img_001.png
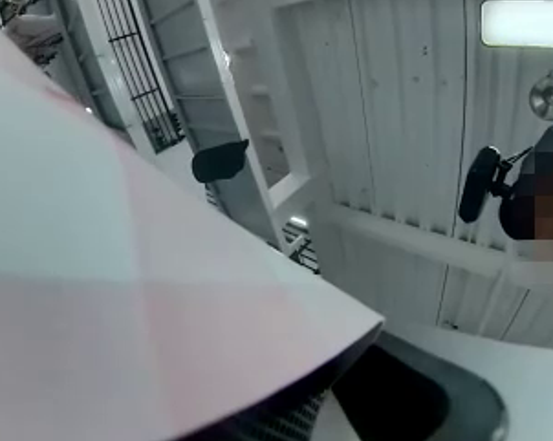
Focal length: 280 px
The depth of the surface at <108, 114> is 3.8 feet.
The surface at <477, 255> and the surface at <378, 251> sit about 3.2 feet from each other.
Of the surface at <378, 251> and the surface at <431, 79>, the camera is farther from the surface at <378, 251>.
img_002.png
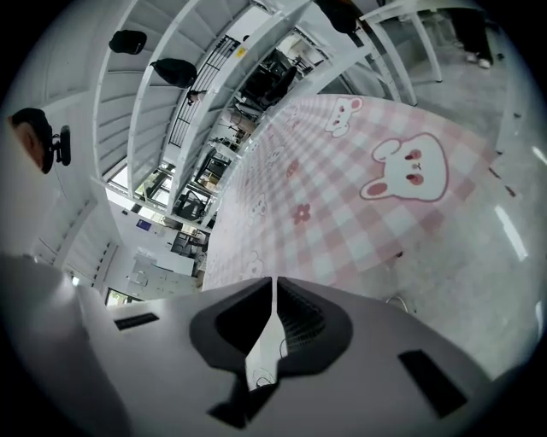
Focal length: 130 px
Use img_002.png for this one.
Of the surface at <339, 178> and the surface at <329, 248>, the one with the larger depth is the surface at <339, 178>.
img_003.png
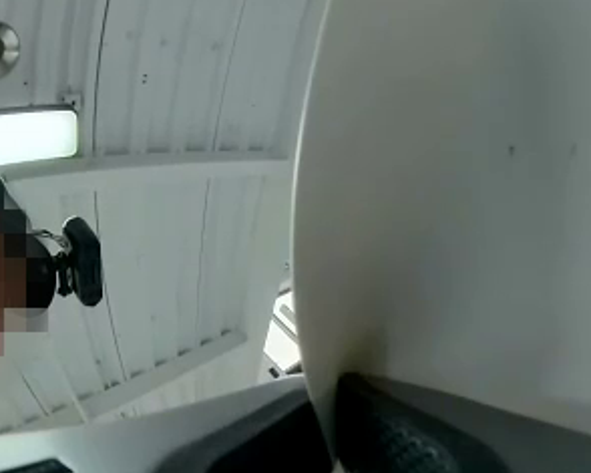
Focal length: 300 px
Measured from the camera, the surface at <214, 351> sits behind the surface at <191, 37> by 4.9 feet.
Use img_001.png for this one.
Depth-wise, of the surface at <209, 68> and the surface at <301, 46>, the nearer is the surface at <209, 68>.
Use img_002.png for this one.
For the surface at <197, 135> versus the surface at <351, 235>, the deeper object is the surface at <197, 135>.
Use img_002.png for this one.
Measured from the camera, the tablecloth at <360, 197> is 0.4 feet away.
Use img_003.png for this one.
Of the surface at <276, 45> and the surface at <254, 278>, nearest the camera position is the surface at <276, 45>.
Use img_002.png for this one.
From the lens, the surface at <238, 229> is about 1.2 feet away.
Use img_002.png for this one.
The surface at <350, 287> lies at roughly 0.3 feet from the camera.
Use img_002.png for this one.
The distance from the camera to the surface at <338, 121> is 0.6 feet.
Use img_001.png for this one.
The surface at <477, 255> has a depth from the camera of 5.9 feet.
